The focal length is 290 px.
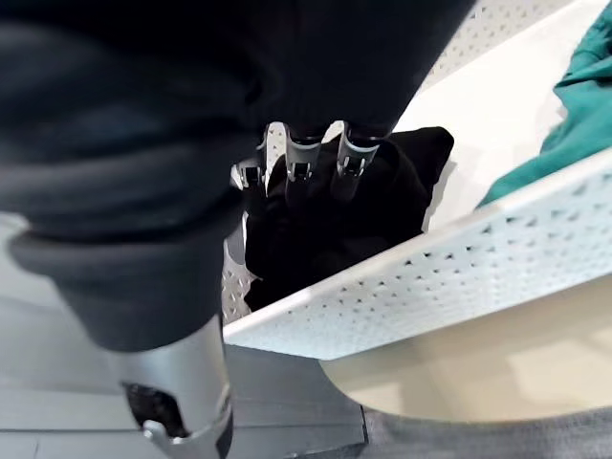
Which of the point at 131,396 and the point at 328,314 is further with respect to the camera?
the point at 328,314

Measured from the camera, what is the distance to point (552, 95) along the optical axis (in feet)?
0.762

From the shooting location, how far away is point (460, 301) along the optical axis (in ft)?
0.565

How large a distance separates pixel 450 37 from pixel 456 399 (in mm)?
222

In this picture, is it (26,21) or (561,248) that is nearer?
(26,21)

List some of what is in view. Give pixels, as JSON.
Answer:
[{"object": "black garment", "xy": [374, 210]}]

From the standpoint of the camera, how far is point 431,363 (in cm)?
21.5

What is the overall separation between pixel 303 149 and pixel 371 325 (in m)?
0.119

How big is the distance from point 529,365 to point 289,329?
0.518 feet

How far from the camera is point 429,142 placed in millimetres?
252

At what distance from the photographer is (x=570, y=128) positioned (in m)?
0.169

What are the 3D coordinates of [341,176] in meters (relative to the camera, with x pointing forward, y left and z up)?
(0.161, -0.024, 0.035)

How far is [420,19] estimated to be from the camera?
5.4cm

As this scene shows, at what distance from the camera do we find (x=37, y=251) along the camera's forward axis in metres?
0.046

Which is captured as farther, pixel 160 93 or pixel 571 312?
pixel 571 312

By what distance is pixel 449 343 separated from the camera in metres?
0.212

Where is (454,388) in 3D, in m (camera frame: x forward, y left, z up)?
(0.205, -0.111, -0.105)

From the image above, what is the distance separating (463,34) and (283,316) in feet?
0.991
